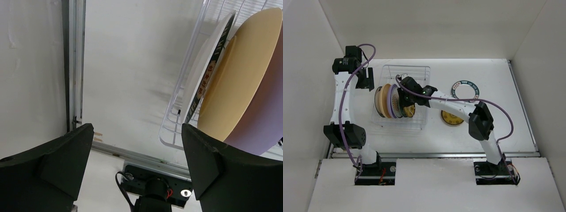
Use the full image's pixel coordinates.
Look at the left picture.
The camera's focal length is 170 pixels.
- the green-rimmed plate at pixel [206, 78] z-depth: 20 cm.
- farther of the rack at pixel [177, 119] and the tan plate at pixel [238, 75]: The rack.
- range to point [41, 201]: 8 cm.
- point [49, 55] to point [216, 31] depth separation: 20 cm.
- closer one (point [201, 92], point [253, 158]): Point [253, 158].
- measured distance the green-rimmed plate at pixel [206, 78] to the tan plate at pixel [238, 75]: 3 cm.
